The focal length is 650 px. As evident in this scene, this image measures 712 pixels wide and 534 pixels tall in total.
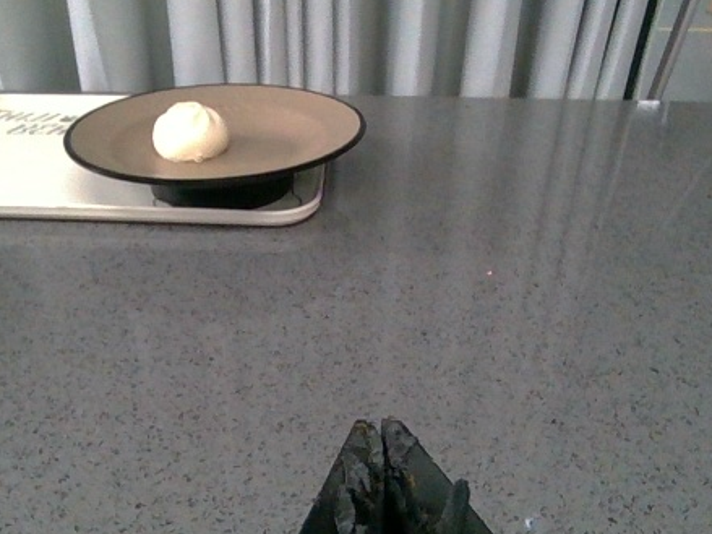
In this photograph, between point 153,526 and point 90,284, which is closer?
point 153,526

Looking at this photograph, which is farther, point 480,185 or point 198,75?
point 198,75

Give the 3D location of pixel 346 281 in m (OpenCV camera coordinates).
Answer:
(-0.007, 0.009, 0.402)

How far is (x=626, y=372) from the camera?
0.334 m

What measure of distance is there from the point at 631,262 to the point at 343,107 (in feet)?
0.827

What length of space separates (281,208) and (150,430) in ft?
0.762

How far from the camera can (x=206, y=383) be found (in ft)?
1.029

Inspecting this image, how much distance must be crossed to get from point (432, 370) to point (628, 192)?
293 millimetres

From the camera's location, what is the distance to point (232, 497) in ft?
0.835

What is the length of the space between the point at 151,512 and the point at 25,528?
48 mm

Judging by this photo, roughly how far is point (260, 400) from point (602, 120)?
0.533 m

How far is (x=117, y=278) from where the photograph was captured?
39.5 cm

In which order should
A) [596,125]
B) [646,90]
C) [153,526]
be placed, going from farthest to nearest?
1. [646,90]
2. [596,125]
3. [153,526]

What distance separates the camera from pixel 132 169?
44.7cm

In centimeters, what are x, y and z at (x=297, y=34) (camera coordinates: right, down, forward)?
(-6.6, -25.9, 72.7)

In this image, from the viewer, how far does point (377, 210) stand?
49.3cm

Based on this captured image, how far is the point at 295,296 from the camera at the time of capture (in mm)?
384

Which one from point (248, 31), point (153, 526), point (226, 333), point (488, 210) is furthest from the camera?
point (248, 31)

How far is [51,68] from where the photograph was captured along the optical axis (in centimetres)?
76.2

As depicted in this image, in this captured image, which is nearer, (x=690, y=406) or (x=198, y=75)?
(x=690, y=406)

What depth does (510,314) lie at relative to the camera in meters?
0.377

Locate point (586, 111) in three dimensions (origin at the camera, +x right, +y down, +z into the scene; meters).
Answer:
(0.246, -0.167, 0.718)

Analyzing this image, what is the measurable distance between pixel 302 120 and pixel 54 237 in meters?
0.225
